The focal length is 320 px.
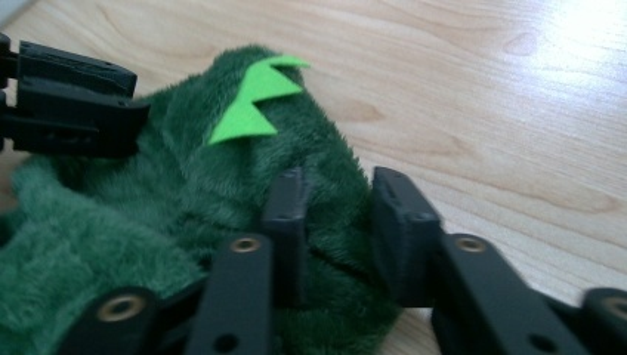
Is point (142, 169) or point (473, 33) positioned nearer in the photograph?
point (142, 169)

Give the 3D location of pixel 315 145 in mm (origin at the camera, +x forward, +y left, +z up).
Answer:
(93, -1, 9)

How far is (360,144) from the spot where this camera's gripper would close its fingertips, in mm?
27

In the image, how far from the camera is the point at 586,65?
12.8 centimetres

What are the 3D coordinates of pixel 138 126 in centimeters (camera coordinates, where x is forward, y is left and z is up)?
(11.0, 6.0, 1.7)

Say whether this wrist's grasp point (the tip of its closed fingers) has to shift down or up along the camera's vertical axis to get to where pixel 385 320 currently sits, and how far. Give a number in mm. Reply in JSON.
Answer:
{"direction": "down", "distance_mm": 30}

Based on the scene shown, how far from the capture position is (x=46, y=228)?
0.089 meters

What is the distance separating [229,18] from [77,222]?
132mm

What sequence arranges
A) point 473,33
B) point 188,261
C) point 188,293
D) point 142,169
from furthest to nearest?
point 473,33
point 142,169
point 188,261
point 188,293

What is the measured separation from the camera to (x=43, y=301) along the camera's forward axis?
83 millimetres

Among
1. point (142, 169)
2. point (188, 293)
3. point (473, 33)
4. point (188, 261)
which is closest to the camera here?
point (188, 293)

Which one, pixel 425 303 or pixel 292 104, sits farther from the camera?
pixel 292 104

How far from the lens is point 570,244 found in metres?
0.101

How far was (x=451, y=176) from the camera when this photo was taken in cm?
11.7

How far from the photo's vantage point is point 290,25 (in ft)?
0.535

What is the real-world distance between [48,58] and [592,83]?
19.5 centimetres

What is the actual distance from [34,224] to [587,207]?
171 mm

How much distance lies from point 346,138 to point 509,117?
0.207 feet

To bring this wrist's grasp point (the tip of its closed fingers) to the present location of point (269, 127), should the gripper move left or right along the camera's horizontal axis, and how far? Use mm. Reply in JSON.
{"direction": "left", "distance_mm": 21}

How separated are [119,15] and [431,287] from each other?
0.719 feet

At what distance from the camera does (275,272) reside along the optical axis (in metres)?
0.070

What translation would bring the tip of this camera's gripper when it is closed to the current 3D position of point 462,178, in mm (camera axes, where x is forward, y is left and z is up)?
(3, -45, 6)

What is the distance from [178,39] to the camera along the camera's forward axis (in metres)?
0.172

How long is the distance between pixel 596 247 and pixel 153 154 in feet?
0.483

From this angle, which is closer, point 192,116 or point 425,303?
point 425,303

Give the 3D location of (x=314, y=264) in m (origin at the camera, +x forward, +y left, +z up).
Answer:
(0.085, 0.000, -0.023)

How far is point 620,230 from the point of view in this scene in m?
0.101
